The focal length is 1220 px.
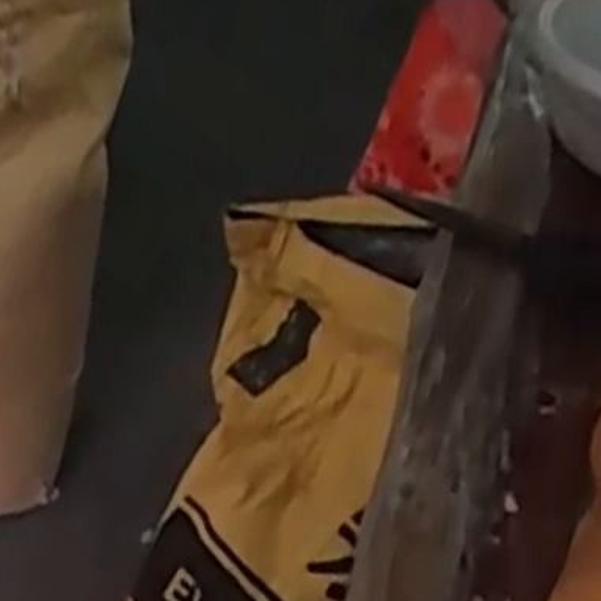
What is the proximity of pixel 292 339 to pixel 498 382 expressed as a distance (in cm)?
50.4

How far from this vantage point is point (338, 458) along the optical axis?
3.370ft

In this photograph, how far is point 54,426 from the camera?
147.9 centimetres

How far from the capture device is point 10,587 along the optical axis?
57.31 inches

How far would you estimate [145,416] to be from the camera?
177.9 centimetres

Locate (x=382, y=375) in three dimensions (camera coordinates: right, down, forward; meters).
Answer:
(0.064, 0.060, 0.965)

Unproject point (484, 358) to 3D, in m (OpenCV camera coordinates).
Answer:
(0.085, 0.027, 0.568)

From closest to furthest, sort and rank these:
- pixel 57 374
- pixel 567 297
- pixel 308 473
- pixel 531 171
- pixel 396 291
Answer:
pixel 567 297 → pixel 531 171 → pixel 396 291 → pixel 308 473 → pixel 57 374

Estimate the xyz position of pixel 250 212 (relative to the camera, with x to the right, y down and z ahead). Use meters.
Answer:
(-0.041, -0.071, 1.002)

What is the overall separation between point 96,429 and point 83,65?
68.8 centimetres

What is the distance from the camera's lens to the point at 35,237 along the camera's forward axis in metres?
1.370

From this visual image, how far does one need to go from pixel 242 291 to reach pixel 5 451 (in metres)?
0.533

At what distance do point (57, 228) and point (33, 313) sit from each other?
100mm

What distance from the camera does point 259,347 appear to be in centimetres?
103.7

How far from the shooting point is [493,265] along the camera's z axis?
2.074ft

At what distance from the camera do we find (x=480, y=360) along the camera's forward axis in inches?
22.39

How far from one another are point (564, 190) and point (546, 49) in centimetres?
8.8

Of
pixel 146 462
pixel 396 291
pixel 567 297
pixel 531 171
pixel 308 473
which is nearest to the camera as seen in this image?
pixel 567 297

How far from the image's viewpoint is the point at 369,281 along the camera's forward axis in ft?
2.957

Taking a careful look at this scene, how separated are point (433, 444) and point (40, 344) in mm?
961

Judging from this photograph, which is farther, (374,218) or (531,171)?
(374,218)

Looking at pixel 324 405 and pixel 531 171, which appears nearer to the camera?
pixel 531 171

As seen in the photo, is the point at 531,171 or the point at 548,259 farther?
the point at 531,171
